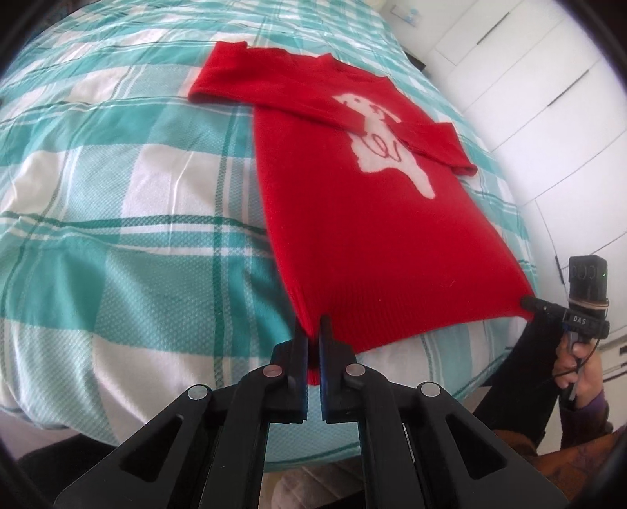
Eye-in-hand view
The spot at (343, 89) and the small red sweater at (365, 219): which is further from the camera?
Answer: The more distant is the spot at (343, 89).
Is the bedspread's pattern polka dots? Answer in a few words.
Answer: No, it's checked.
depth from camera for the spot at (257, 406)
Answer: 0.059 m or so.
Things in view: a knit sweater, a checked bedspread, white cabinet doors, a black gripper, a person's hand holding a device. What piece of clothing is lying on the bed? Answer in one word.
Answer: Sweater
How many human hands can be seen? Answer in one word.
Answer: One
